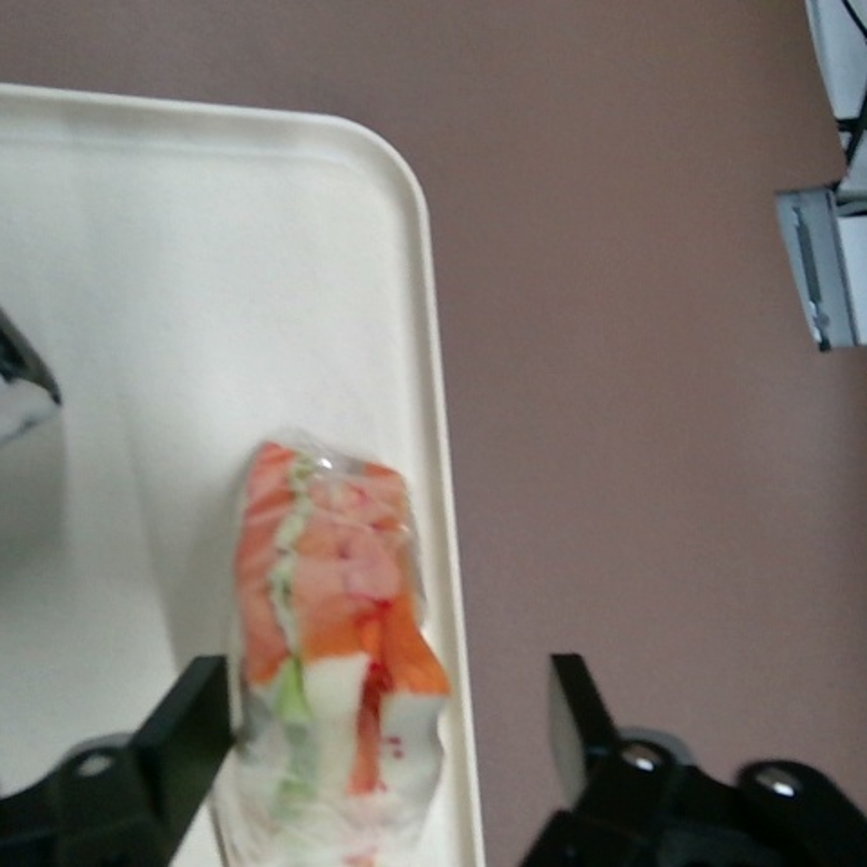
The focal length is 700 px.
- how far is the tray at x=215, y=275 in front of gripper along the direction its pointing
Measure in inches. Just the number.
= 3.4
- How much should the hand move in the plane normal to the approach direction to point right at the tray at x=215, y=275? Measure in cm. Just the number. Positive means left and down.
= [+6.4, -9.6]
